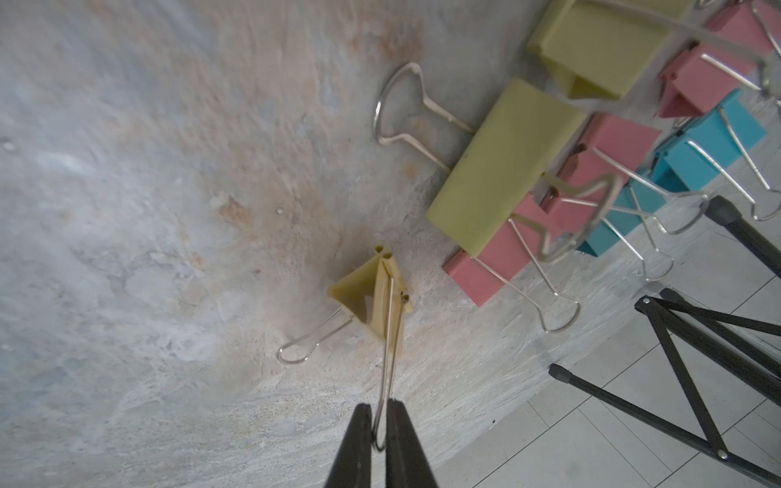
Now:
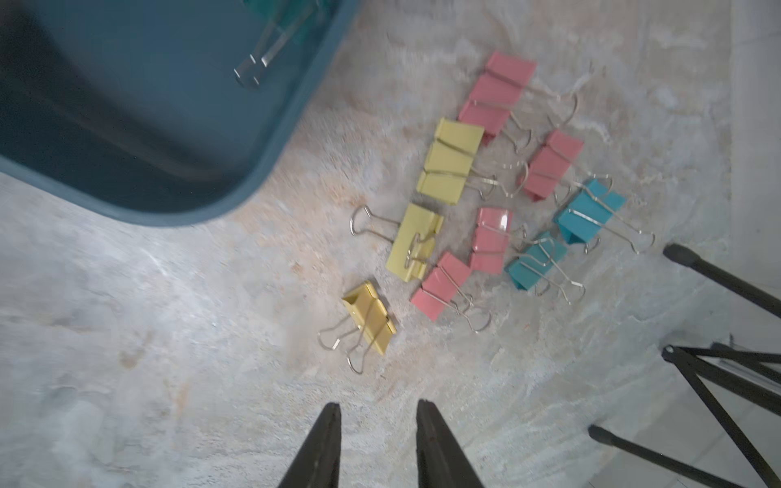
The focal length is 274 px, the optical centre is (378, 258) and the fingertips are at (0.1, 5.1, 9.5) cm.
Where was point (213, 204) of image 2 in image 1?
out of view
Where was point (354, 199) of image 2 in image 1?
[395, 34]
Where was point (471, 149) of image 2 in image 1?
out of view
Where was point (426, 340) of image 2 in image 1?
[445, 317]
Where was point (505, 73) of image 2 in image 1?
out of view
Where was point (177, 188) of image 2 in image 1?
out of view
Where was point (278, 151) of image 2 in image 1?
out of view
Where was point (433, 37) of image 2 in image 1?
out of view
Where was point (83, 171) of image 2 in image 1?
out of view
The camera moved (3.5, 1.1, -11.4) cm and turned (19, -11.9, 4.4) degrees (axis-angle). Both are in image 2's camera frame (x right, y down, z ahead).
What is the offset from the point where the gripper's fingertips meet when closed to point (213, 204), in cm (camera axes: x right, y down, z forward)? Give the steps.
In image 1: out of view, so can't triangulate
Depth by eye ≈ 13.1 cm
Right of the camera ≈ -7.9 cm
Down from the camera ≈ -2.4 cm
Offset = (right, down, depth) − fingertips = (-7.9, -2.4, 13.1) − (0.1, 5.1, 9.5) = (-8.0, -7.5, 3.6) cm
Is that point where the fingertips would close? no
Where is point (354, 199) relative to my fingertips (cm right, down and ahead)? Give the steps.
In image 1: (395, 34)
Lens distortion: small
With the camera's turn undone = (395, 34) rotated by (-19, 11.9, -4.4) degrees = (434, 151)
Parallax in x = 434 − 354 = 80 px
Pixels from centre = 434 − 378 = 56 px
Depth = (focal length × move right − pixels from centre × move ahead) / parallax = (274 × 3.5 − 56 × (-11.4)) / 80 = (959 − (-638.4)) / 80 = 1597.4 / 80 = 20.0 cm
Right of the camera ≈ -1.8 cm
Down from the camera ≈ -4.0 cm
Offset = (right, down, depth) − fingertips = (-1.8, -4.0, 20.0) − (0.1, 5.1, 9.5) = (-1.9, -9.1, 10.5) cm
Is that point where the fingertips would close? no
